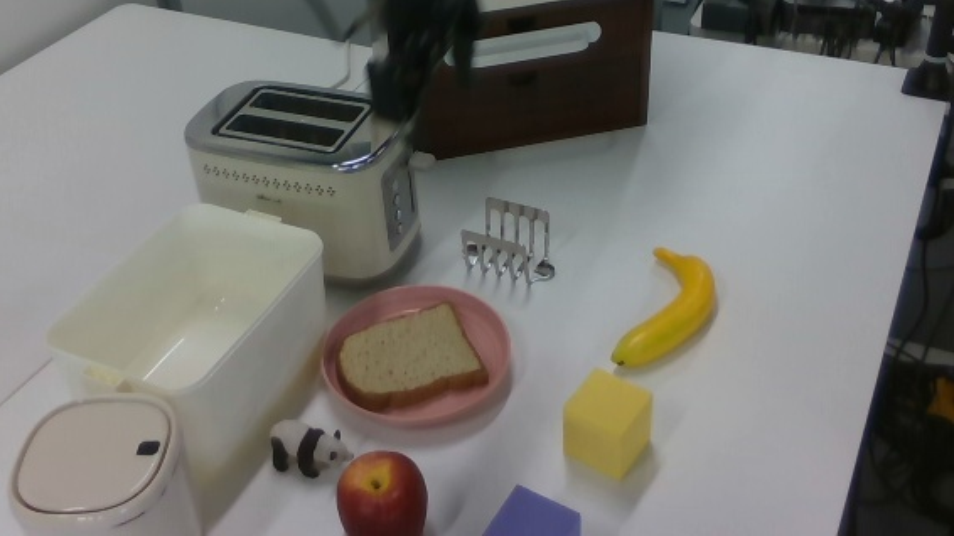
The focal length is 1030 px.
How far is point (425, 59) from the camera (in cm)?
85.2
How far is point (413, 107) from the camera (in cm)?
86.2
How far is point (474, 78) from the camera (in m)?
0.940
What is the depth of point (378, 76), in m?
0.827
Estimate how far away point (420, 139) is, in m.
0.887
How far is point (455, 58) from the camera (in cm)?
93.4
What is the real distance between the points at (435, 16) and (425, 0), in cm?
1.7
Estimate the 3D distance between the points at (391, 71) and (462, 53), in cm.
12.5
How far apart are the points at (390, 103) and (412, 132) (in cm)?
5.3
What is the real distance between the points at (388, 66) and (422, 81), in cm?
4.3
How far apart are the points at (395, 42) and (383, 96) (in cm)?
4.5
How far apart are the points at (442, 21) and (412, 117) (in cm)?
9.0
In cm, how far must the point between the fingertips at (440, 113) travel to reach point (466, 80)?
4.4
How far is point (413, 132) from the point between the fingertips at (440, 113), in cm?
5.3
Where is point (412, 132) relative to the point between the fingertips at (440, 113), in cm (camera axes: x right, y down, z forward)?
-2.6, 1.7, -4.7
